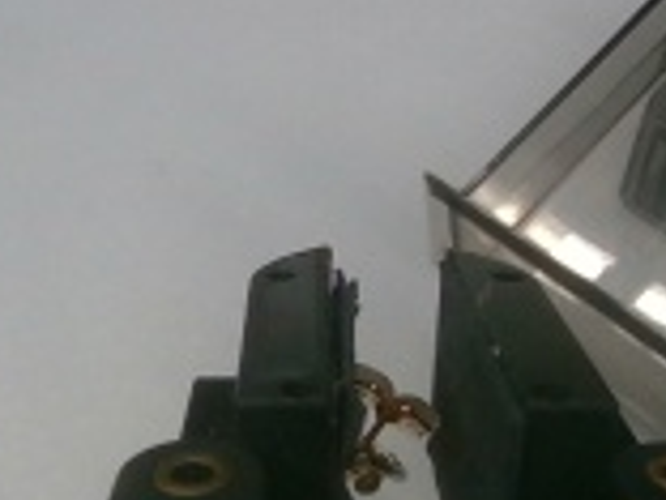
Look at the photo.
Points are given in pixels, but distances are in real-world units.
The distance of the spot at pixel column 604, row 284 from the spot at pixel column 480, row 284 is about 6 inches.
In the real scene, the spot at pixel column 659, row 160 and the spot at pixel column 279, row 190 are separated by 4 inches, point to point.
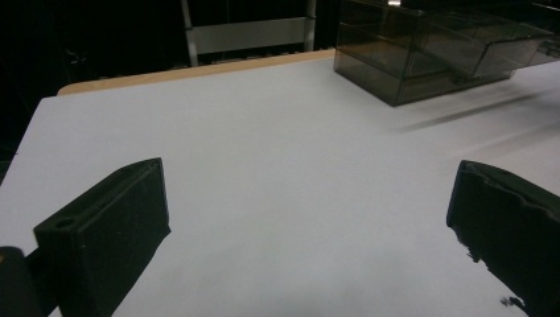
The distance of the spot at pixel column 136, row 192 from the spot at pixel column 233, row 283 is about 5 inches.
In the real scene, the spot at pixel column 525, row 120 and the spot at pixel column 375, row 81 are separated by 7 inches, point to point.
